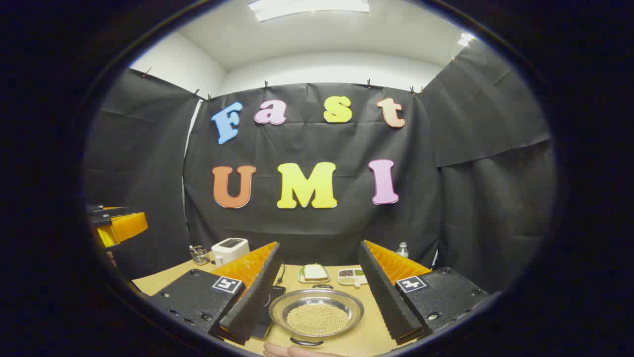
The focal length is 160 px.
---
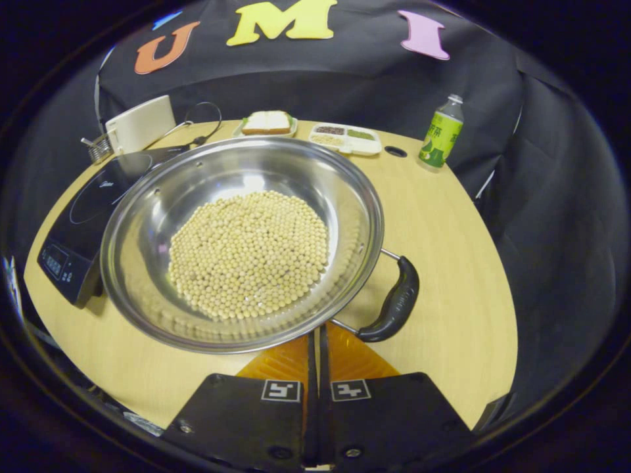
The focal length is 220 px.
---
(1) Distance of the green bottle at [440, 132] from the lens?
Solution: about 12.5 in
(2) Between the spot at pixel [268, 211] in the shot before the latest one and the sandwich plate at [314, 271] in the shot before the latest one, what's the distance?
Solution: about 20.1 in
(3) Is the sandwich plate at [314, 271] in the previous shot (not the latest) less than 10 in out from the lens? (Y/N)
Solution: N
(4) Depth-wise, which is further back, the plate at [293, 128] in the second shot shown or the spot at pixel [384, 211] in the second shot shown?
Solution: the plate at [293, 128] in the second shot shown
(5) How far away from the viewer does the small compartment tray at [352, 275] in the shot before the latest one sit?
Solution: about 24.9 in
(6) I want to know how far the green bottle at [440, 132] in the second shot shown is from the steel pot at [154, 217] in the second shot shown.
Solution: about 19.8 in
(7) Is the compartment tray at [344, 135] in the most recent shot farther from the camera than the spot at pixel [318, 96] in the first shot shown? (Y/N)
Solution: N
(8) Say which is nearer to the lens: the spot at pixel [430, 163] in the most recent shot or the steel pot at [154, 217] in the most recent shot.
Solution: the steel pot at [154, 217] in the most recent shot
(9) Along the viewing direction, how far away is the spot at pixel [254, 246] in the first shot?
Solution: about 35.8 in
